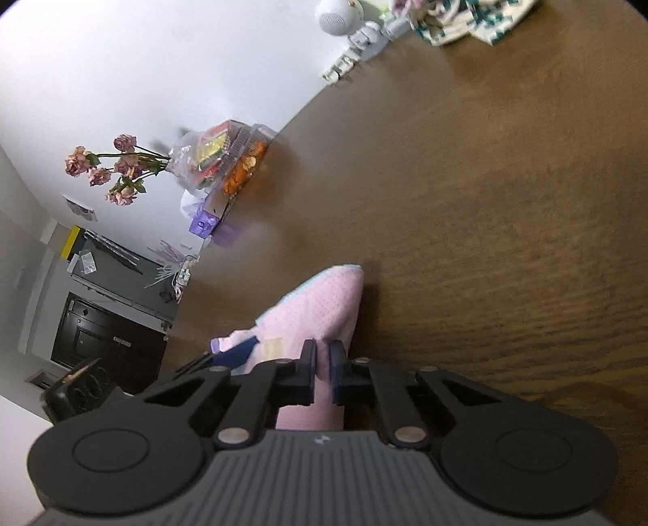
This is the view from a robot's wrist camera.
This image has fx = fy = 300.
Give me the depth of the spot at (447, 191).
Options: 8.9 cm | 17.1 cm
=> 17.1 cm
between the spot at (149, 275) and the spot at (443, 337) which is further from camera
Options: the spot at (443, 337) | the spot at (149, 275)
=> the spot at (149, 275)
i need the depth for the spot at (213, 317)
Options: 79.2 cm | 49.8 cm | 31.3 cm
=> 49.8 cm
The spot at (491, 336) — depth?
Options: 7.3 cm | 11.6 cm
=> 11.6 cm
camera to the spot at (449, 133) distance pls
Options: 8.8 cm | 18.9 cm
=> 18.9 cm
